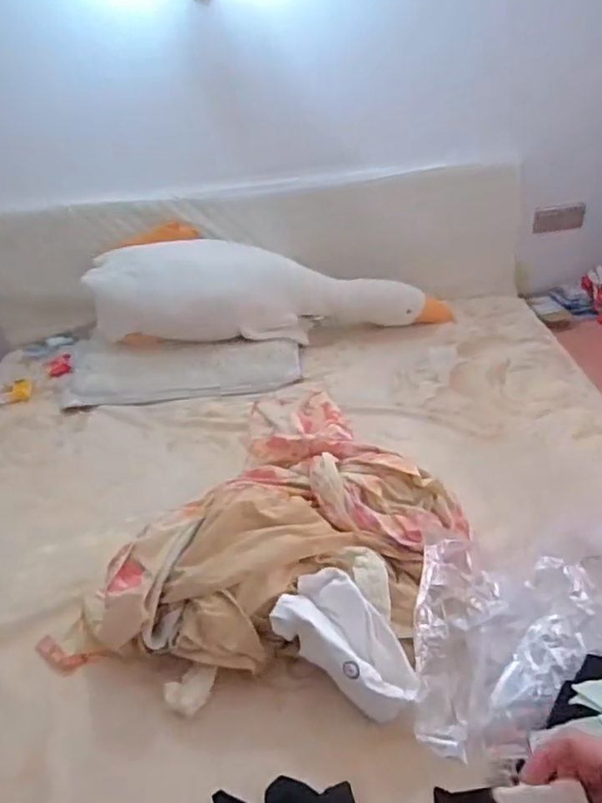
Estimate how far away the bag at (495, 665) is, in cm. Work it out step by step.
Edge pixels: (465, 538), (465, 763)
Physical span ~ 37.6 cm
Apparent span = 763 - 538 = 225 px
Focal length ~ 610 px
Distance from the camera = focal length * physical span / apparent span = 610 * 37.6 / 225 = 101.9 cm
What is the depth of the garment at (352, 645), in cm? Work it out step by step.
Edge pixels: (284, 594), (408, 709)
Physical span ~ 29.0 cm
Apparent span = sqrt((408 - 284)**2 + (709 - 594)**2) = 169 px
Distance from the camera = focal length * physical span / apparent span = 610 * 29.0 / 169 = 104.7 cm
